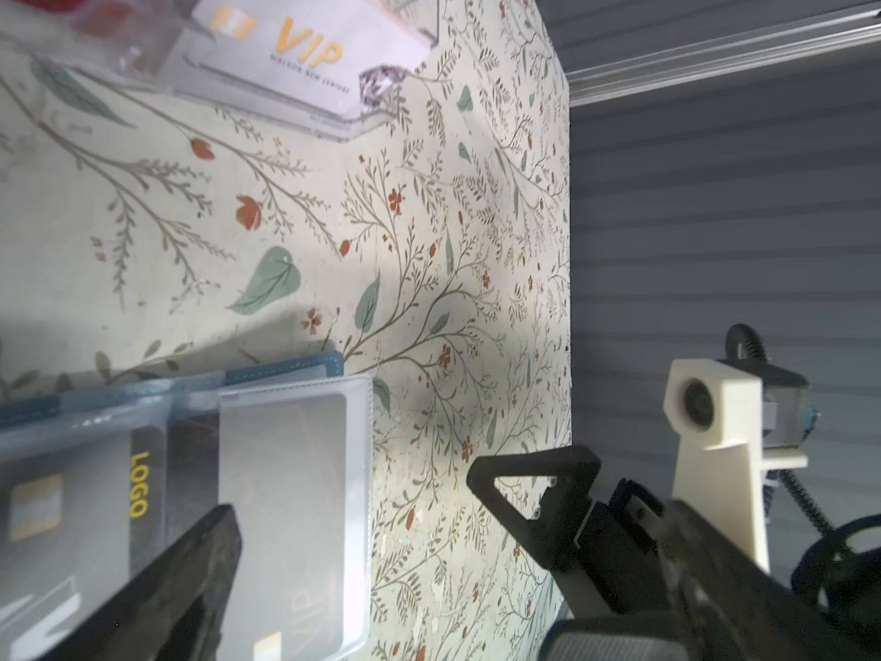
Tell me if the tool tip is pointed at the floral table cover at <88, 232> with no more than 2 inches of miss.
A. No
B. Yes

A. No

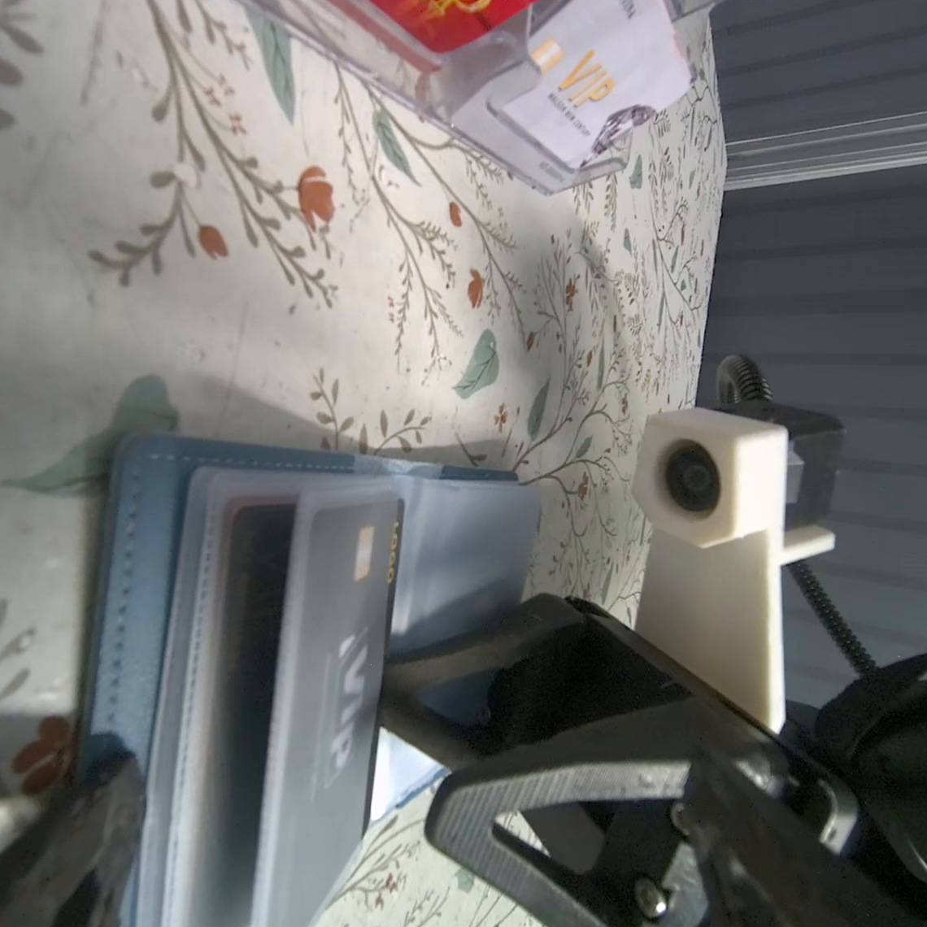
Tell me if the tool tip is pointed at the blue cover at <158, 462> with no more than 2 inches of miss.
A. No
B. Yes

A. No

